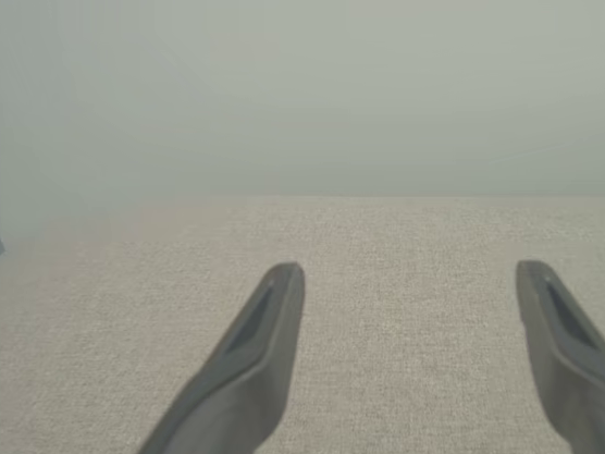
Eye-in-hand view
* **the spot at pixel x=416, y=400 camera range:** 240 millimetres
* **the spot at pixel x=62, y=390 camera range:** 284 millimetres
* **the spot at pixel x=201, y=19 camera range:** 667 millimetres
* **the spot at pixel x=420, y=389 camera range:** 245 millimetres
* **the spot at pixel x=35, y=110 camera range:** 757 millimetres
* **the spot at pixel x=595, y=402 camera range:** 66 millimetres
